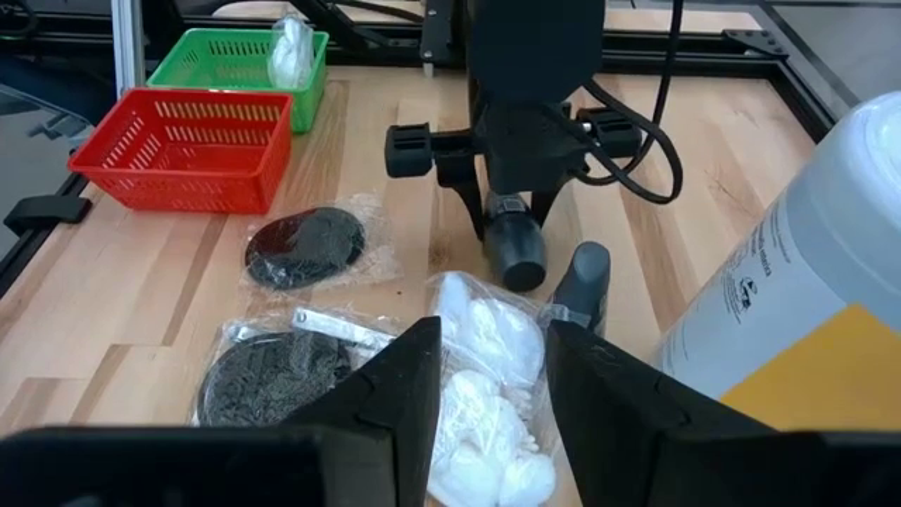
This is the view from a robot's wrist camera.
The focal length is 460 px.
To line the gripper up with the white packet at x=486, y=444 in its own frame, it must move 0.13 m down.
The remaining forward travel before the fingers are even with the white packet at x=486, y=444 is 0.10 m.
